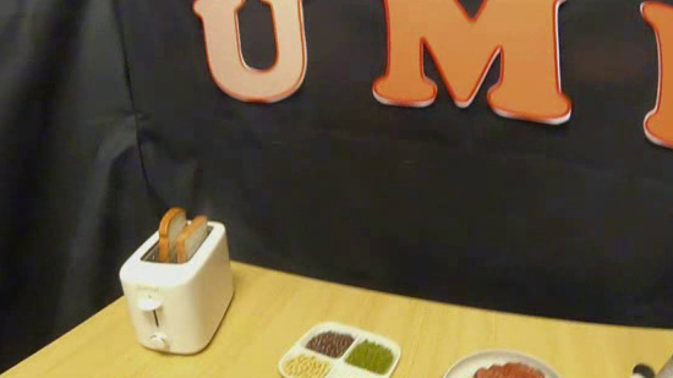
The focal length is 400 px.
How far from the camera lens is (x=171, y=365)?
555 millimetres

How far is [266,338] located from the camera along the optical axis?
0.652m

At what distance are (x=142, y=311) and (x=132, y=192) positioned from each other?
579mm

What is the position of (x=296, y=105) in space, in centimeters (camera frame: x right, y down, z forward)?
(-8.0, -20.6, 84.8)

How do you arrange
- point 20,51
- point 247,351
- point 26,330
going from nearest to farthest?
point 247,351
point 20,51
point 26,330

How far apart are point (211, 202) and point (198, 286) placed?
20.41 inches

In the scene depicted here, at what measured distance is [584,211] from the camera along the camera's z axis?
0.663m

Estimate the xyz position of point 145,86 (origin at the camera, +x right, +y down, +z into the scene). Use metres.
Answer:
(-0.505, -0.337, 0.977)

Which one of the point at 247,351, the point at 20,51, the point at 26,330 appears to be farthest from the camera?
the point at 26,330

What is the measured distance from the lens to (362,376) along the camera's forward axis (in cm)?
54.7

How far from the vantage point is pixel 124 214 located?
3.239ft

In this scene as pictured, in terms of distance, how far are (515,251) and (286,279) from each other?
49.6 centimetres

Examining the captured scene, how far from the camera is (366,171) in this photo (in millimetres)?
833

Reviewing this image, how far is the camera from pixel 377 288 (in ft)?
2.965

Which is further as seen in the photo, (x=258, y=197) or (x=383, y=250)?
(x=258, y=197)

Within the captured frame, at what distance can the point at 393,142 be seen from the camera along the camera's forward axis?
790 millimetres

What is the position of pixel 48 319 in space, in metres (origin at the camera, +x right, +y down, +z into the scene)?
(-0.781, 0.412, 0.841)

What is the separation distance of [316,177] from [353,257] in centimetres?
22.4

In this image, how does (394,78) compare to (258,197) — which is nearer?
(394,78)

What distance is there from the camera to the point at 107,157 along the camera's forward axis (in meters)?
0.931

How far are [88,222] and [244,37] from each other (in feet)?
2.221

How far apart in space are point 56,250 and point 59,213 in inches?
4.62

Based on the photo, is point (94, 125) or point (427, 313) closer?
point (427, 313)
